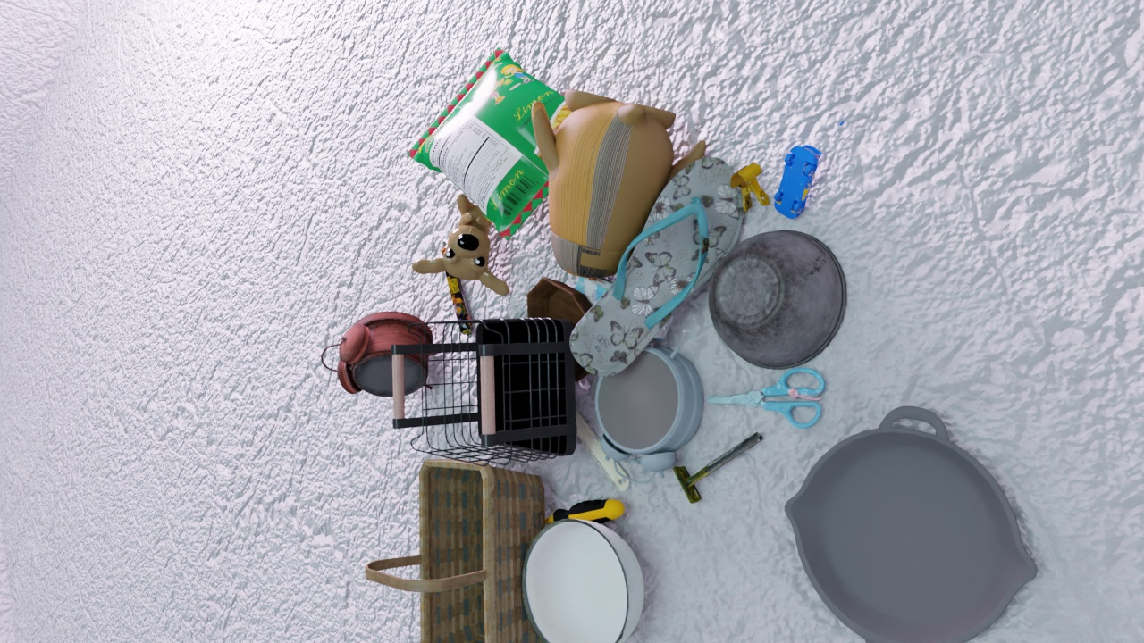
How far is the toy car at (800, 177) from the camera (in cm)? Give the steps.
Opposite edges: (809, 144), (783, 216)
Real size ≈ 7.8 cm
Size in the image = √((809 − 783)² + (216 − 144)²) = 77 px
Focal length ≈ 820 px
Distance from the camera = focal length × real size / size in the image = 820 × 7.8 / 77 = 83.1 cm
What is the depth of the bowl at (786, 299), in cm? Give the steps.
Opposite edges: (779, 230), (779, 369)
Real size ≈ 14.0 cm
Size in the image = 369 − 230 = 139 px
Distance from the camera = focal length × real size / size in the image = 820 × 14.0 / 139 = 82.6 cm
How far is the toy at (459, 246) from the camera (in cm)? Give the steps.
Opposite edges: (461, 194), (507, 294)
Real size ≈ 14.8 cm
Size in the image = √((507 − 461)² + (294 − 194)²) = 110 px
Distance from the camera = focal length × real size / size in the image = 820 × 14.8 / 110 = 110.3 cm
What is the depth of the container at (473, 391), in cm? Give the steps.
Opposite edges: (393, 395), (575, 395)
Real size ≈ 21.8 cm
Size in the image = 575 − 393 = 182 px
Distance from the camera = focal length × real size / size in the image = 820 × 21.8 / 182 = 98.2 cm
